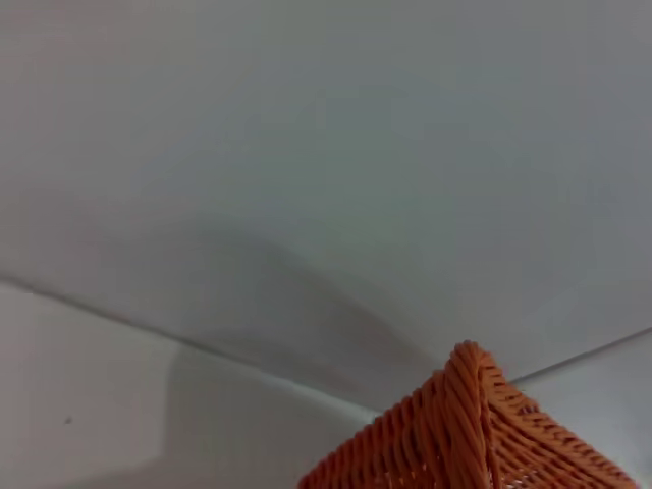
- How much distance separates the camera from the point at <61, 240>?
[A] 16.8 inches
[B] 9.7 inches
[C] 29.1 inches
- B
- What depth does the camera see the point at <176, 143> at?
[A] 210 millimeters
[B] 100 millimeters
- A
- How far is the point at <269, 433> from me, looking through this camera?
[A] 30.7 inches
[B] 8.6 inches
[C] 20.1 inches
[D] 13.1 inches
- D
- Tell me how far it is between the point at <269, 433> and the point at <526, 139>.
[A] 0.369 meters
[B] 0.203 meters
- B
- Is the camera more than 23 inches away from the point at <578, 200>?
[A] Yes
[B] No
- B
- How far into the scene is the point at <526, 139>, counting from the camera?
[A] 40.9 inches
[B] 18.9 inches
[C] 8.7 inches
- C
